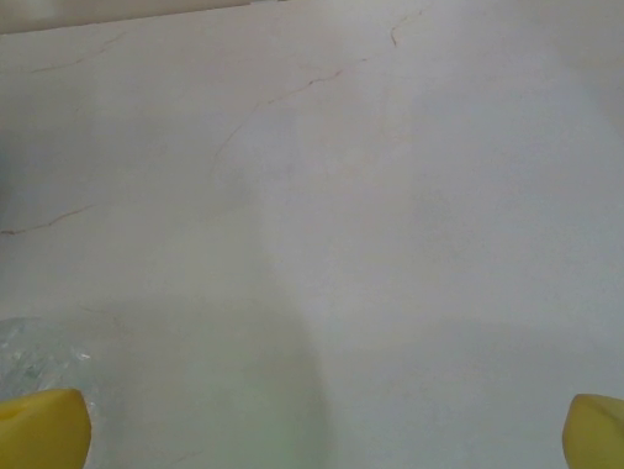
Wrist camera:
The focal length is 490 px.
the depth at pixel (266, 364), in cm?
The camera is 18.1 centimeters from pixel (266, 364).
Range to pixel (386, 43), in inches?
It's 12.6 inches away.
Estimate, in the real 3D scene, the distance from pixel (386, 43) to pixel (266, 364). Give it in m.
0.233 meters or so.
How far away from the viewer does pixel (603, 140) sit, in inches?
9.1 inches from the camera.
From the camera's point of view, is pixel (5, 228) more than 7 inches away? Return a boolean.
True
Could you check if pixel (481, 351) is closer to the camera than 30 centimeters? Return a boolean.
True
